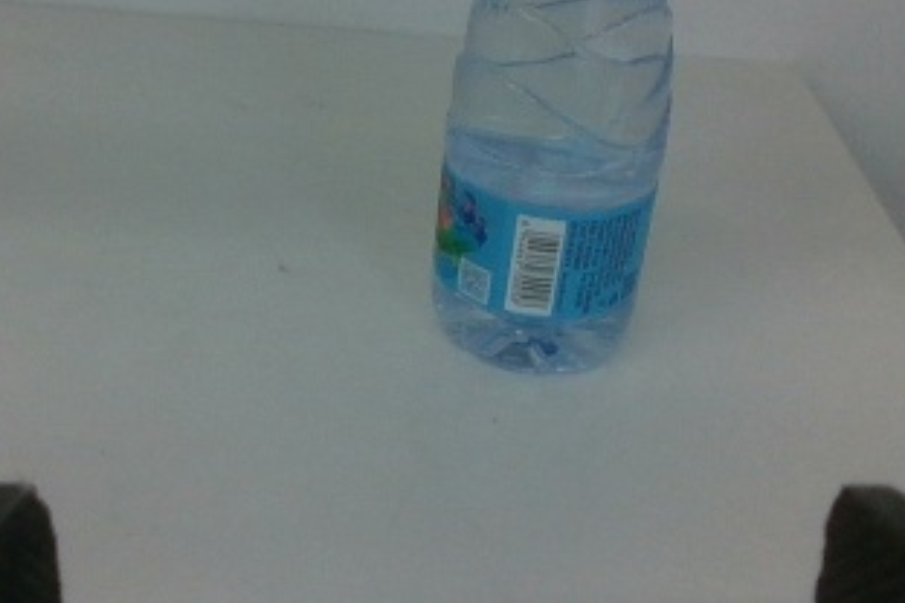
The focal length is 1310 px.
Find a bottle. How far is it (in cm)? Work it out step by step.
Position in the image: (555, 146)
Edge pixels: (457, 70), (670, 102)
Span in pixels = sqrt((670 - 457)**2 + (102 - 70)**2) = 215 px
Actual span ~ 6.2 cm
Distance from the camera = focal length * actual span / span in pixels = 1310 * 6.2 / 215 = 37.8 cm
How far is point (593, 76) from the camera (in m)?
0.367
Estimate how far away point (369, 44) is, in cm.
63.0
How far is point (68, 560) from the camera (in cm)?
33.1
